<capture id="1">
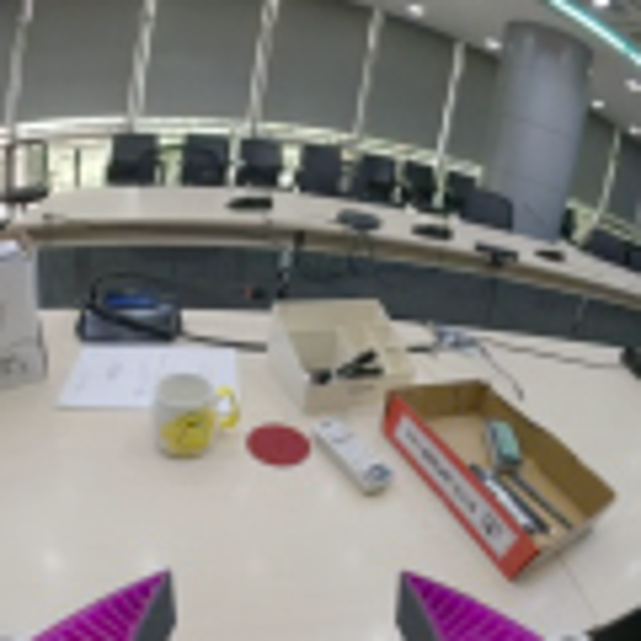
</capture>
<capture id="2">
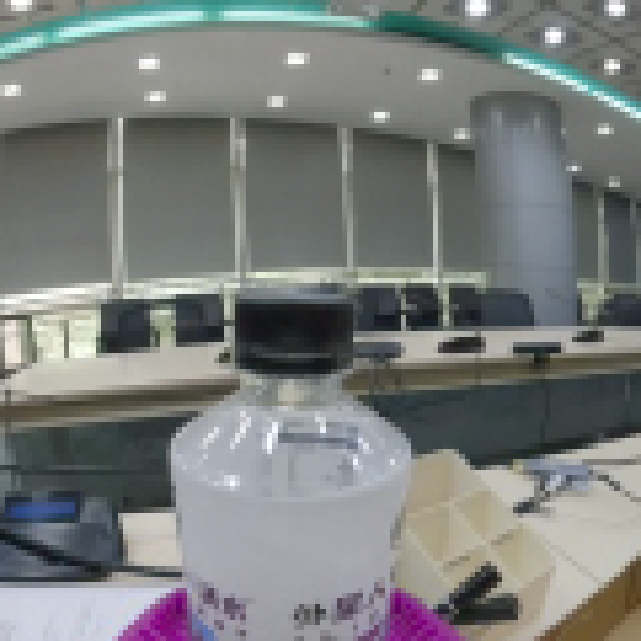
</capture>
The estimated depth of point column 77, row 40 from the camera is 2.58 metres.
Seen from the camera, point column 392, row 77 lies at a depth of 4.01 metres.
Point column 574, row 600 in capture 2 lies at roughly 0.35 metres from the camera.
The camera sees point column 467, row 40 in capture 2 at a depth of 3.25 metres.
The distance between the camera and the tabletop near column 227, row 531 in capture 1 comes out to 0.49 metres.
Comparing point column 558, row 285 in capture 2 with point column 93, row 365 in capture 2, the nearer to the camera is point column 93, row 365 in capture 2.
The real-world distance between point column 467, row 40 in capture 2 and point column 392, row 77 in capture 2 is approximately 0.93 metres.
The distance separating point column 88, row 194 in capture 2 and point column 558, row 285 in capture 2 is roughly 4.86 metres.
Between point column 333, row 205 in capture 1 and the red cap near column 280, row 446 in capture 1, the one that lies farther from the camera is point column 333, row 205 in capture 1.
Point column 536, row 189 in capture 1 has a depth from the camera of 4.29 metres.
